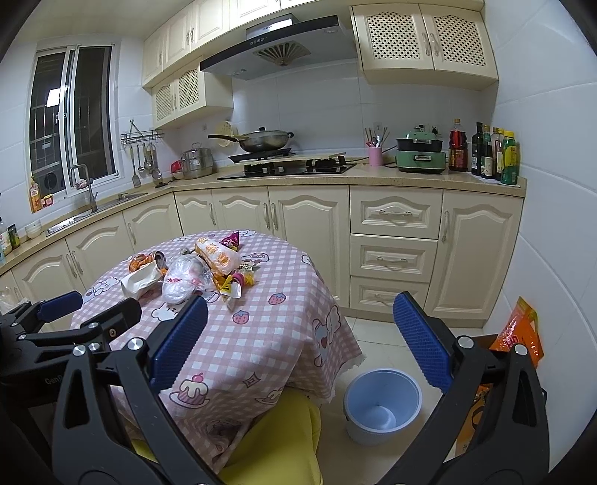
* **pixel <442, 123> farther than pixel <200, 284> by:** 28.2 inches
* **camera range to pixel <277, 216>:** 45.0 inches
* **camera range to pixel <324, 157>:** 43.1 inches
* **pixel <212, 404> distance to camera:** 8.0 inches
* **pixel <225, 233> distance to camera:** 26.0 inches
